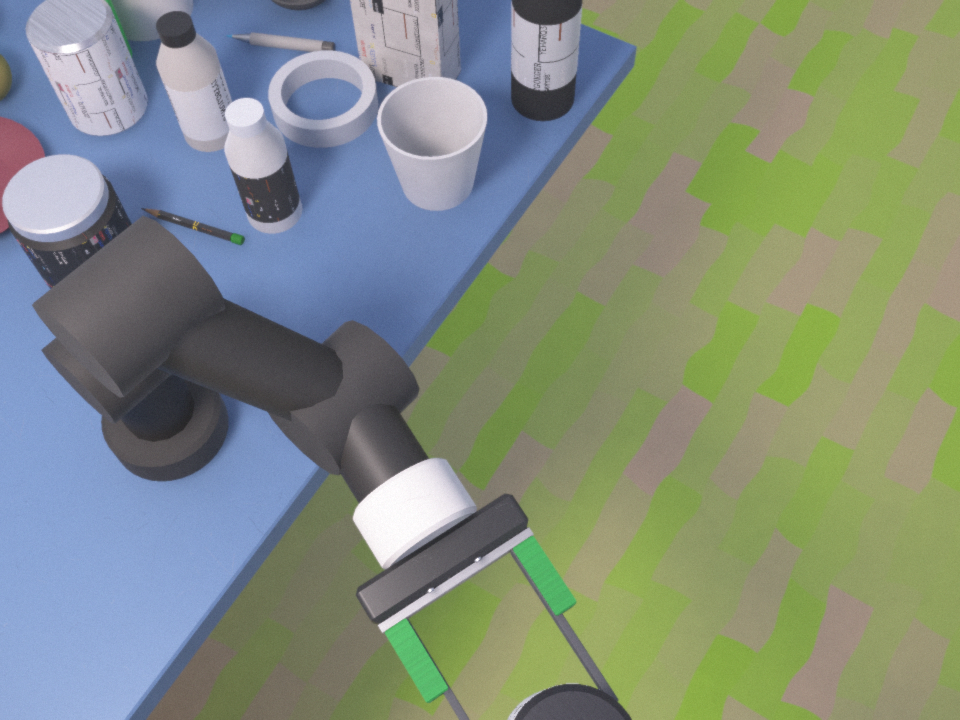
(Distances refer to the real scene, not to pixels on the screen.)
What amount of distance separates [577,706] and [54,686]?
38.4 centimetres

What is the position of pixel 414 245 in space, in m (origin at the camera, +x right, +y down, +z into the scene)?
(-0.057, -0.099, 0.900)

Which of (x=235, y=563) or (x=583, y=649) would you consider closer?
(x=583, y=649)

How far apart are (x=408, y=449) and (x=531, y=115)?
17.22 inches

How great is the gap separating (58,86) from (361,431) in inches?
19.57

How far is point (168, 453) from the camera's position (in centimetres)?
76.8

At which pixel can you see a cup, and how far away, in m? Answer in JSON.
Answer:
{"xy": [434, 132], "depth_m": 0.926}

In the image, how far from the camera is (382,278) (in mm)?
884

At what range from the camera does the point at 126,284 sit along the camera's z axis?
0.54m

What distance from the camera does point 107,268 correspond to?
547 mm

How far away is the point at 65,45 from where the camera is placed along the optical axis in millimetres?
875

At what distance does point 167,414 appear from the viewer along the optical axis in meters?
0.75

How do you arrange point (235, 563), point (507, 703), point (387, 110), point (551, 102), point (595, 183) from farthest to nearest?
1. point (595, 183)
2. point (507, 703)
3. point (551, 102)
4. point (387, 110)
5. point (235, 563)

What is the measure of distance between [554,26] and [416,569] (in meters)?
0.48

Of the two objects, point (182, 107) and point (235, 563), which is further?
point (182, 107)

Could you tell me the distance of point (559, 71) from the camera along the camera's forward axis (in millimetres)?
917

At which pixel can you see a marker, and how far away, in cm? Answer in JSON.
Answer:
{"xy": [285, 42], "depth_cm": 101.2}

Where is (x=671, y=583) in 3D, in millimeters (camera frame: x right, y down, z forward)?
(268, 313, 1456)

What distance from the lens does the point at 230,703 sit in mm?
1387
